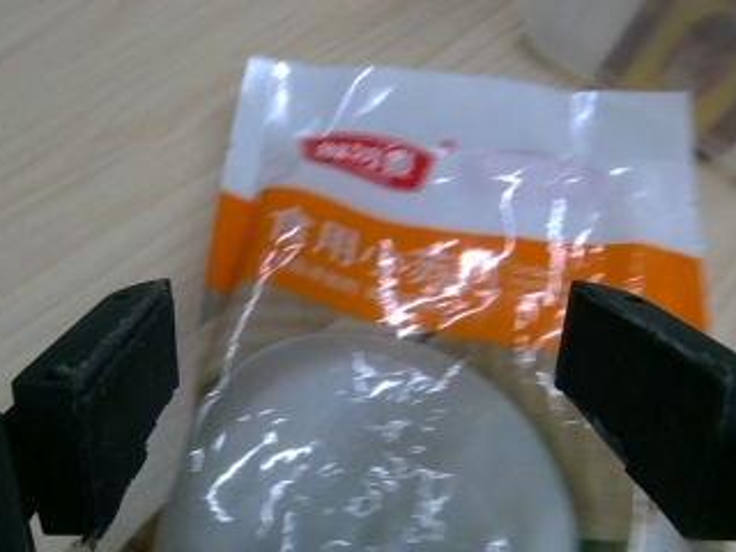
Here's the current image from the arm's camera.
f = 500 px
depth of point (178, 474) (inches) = 4.2
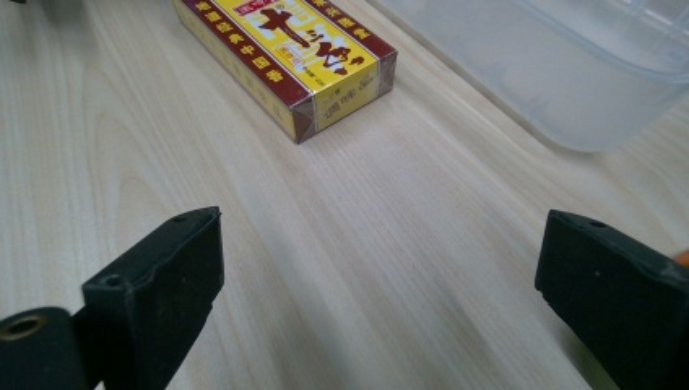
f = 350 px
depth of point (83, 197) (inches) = 5.7
